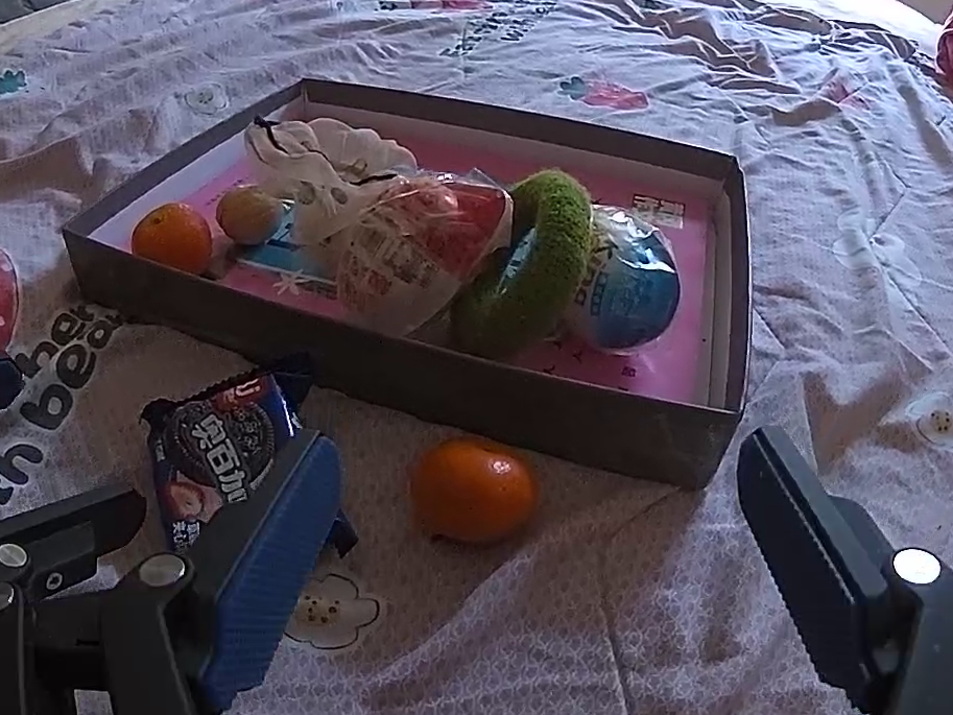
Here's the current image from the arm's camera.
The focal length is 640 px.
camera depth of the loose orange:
17.8 cm
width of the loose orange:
3.9 cm
